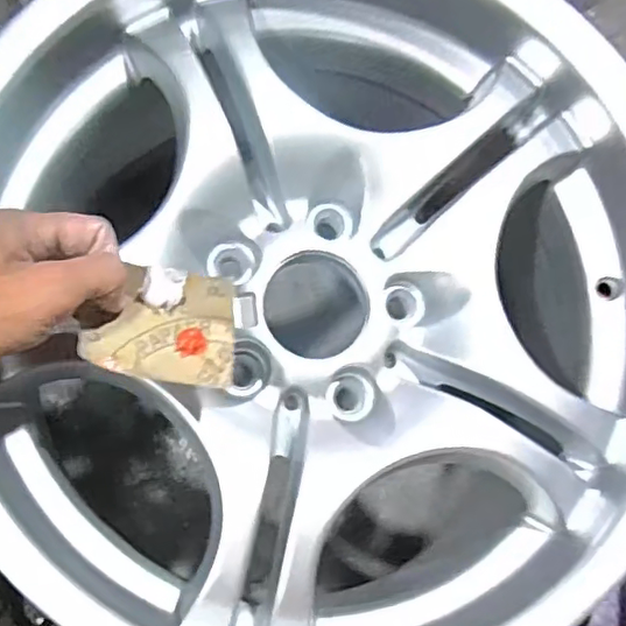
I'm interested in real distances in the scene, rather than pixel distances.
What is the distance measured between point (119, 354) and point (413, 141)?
23.1cm

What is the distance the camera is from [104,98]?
44.4 cm

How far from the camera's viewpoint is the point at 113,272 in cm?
32.1

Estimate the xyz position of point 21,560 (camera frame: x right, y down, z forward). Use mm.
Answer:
(-152, 129, 316)

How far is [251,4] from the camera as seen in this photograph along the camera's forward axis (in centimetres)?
47.0

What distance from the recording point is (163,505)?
1.820ft

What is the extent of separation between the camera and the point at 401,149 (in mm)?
444

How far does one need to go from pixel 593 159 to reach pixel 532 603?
0.937ft

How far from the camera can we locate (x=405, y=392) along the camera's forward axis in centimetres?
40.8

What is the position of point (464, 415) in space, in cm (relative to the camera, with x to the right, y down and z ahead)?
(9.0, 6.5, 40.5)

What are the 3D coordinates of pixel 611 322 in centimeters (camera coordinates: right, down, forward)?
(19.5, 1.1, 46.6)

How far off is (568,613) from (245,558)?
0.19 metres

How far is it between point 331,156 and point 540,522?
263mm

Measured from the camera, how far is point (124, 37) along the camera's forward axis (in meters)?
0.44

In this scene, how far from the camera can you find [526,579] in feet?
1.29

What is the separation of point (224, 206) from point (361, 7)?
17.2 cm

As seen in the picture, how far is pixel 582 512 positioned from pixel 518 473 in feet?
0.16

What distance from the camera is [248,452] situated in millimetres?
371
